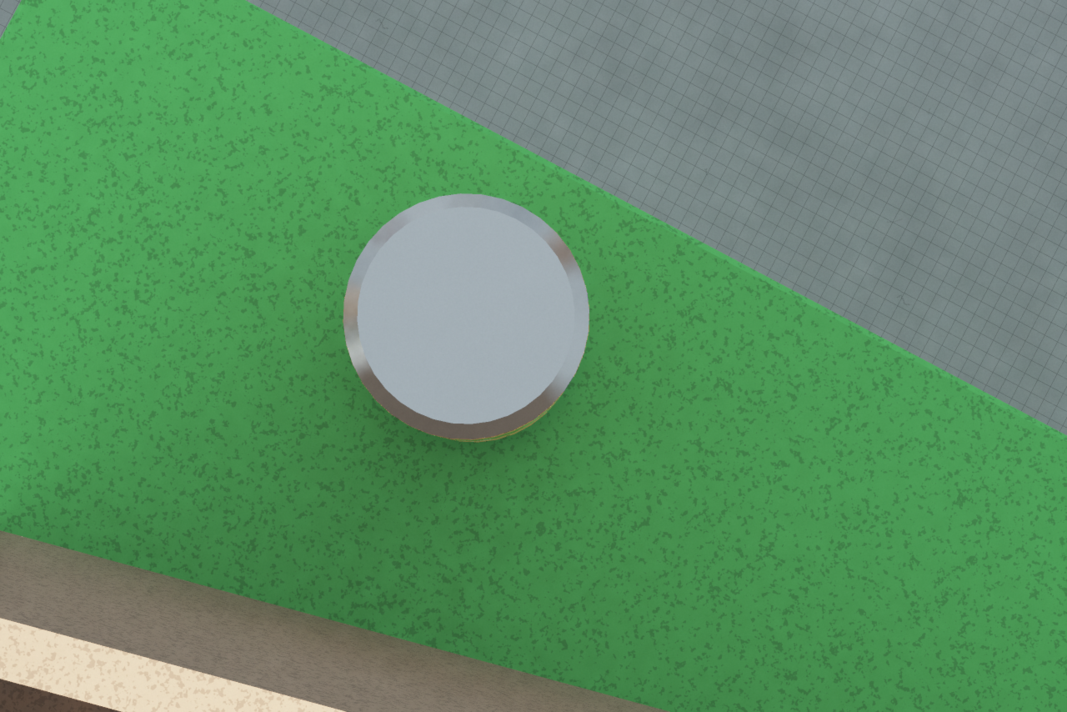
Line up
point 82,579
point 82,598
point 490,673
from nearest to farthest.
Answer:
point 82,598, point 82,579, point 490,673

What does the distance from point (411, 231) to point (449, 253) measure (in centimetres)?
1.2

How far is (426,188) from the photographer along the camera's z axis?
0.76 metres

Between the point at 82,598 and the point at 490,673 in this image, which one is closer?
the point at 82,598

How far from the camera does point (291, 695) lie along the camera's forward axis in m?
0.54

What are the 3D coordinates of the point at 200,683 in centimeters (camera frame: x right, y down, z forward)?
(-7.4, 7.3, 53.3)

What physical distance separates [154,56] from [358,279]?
162mm

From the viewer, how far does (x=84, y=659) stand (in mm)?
533

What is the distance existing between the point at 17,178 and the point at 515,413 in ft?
0.70

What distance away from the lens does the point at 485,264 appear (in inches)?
25.03

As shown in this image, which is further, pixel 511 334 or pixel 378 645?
pixel 378 645

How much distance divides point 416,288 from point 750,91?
2.648 ft

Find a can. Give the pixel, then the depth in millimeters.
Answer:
[466, 317], 635 millimeters

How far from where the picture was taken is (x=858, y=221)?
1411 mm

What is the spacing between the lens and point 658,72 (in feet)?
4.64

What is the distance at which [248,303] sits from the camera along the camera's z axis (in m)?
0.76

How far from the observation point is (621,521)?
755 mm

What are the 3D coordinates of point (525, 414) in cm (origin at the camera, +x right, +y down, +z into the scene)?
(-0.2, 1.6, 63.6)
